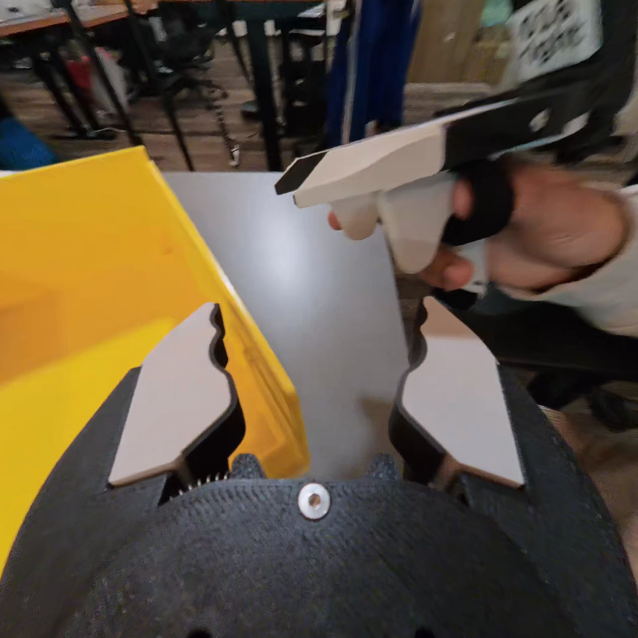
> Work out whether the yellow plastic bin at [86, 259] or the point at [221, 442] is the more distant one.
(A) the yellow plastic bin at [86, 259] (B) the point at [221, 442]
(A)
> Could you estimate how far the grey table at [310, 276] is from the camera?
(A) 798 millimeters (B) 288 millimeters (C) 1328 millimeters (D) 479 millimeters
(B)
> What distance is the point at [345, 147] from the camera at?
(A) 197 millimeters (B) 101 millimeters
(B)
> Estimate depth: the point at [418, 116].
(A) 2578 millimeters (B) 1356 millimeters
(A)
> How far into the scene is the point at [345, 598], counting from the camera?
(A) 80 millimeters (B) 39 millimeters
(B)
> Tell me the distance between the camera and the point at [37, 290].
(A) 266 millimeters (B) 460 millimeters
(A)
